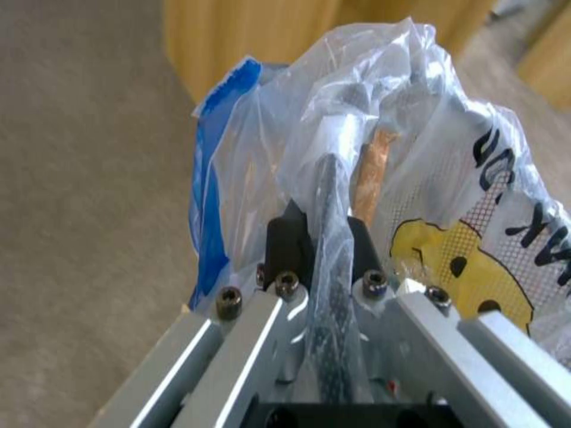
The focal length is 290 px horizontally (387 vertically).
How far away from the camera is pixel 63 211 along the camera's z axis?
475 mm

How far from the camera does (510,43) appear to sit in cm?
129.7

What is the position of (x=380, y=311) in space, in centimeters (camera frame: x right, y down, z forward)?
(3.0, 2.3, 9.0)

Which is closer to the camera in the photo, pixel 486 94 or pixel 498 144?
pixel 498 144

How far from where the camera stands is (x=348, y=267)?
9.9 centimetres

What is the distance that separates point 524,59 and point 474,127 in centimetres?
138.5

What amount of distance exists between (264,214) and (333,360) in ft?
0.218

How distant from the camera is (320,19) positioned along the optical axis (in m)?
0.323

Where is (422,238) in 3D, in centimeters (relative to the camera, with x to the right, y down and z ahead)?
(11.0, 1.4, 22.5)

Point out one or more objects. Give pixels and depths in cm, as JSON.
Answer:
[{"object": "printed bag", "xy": [458, 178], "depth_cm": 19.4}]

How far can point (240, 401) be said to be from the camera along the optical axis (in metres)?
0.064

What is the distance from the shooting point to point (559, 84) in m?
1.114

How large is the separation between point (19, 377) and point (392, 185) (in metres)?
0.496

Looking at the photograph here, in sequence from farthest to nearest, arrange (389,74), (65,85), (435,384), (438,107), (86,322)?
(65,85) → (86,322) → (438,107) → (389,74) → (435,384)

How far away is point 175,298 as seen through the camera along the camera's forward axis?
47.5cm

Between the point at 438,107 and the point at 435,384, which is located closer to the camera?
the point at 435,384

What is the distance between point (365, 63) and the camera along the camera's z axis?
0.431ft

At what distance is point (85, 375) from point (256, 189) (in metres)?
0.407
